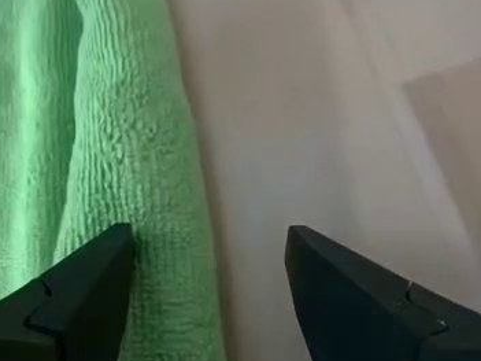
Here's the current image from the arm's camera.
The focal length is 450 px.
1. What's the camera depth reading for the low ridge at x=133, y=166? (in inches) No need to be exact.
about 5 inches
